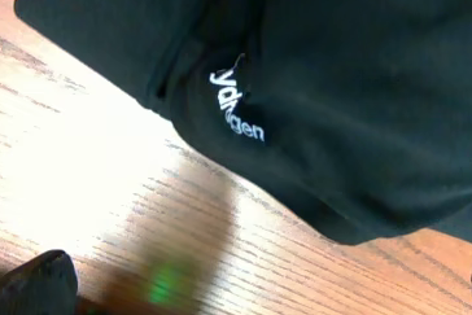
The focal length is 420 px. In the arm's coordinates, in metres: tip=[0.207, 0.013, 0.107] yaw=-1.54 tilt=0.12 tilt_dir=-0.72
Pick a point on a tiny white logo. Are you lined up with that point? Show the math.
Tiny white logo: pixel (222, 81)
Spot straight below the gripper: (253, 107)
Gap right in the picture ≈ -0.015 m
Gap up in the picture ≈ 0.012 m
Picture right, in the arm's axes = (cos(yaw), sin(yaw)) = (cos(-1.54), sin(-1.54)) = (0.031, -1.000)
Picture up, in the arm's axes = (-sin(yaw), cos(yaw)) = (1.000, 0.031)
Move = gap right * picture right + gap up * picture up = -0.015 * (0.031, -1.000) + 0.012 * (1.000, 0.031) = (0.012, 0.015) m
Target = tip + move = (0.207, 0.013) + (0.012, 0.015) = (0.219, 0.028) m
Length of the move = sqrt(0.012^2 + 0.015^2) = 0.019 m
Lined up (within 0.02 m)? 0.019 < 0.02, so yes
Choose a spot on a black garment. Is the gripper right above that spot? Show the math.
Black garment: pixel (449, 95)
Spot straight below the gripper: (253, 107)
Gap right in the picture ≈ 0.094 m
Gap up in the picture ≈ 0.005 m
Picture right, in the arm's axes = (cos(yaw), sin(yaw)) = (cos(-1.54), sin(-1.54)) = (0.031, -1.000)
Picture up, in the arm's axes = (-sin(yaw), cos(yaw)) = (1.000, 0.031)
Move = gap right * picture right + gap up * picture up = 0.094 * (0.031, -1.000) + 0.005 * (1.000, 0.031) = (0.008, -0.094) m
Target = tip + move = (0.207, 0.013) + (0.008, -0.094) = (0.215, -0.081) m
Length of the move = sqrt(0.008^2 + (-0.094)^2) = 0.094 m
Lined up (within 0.02 m)? 0.094 >= 0.02, so no
